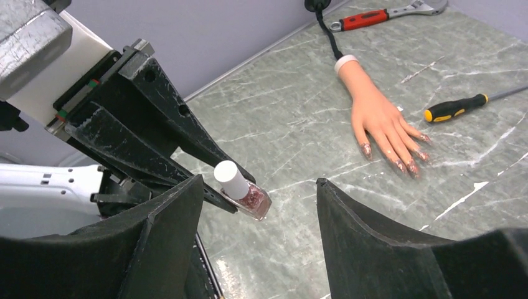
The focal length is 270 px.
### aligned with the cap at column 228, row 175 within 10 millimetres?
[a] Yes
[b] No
[b]

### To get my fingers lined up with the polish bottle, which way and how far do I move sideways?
13 millimetres left

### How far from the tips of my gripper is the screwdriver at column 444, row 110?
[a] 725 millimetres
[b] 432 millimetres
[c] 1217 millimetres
[b]

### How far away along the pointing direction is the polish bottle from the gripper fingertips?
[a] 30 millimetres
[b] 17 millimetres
[b]

